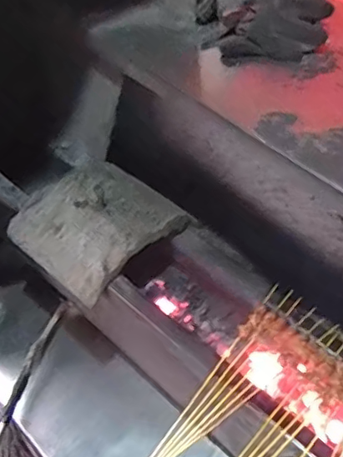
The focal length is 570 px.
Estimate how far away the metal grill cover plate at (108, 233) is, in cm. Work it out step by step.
Endpoints: (51, 282), (159, 193)
Actual span ≈ 21.8 cm
Apparent span = sqrt((159 - 51)^2 + (282 - 193)^2) = 140 px
Distance = focal length * actual span / apparent span = 570 * 21.8 / 140 = 88.8 cm
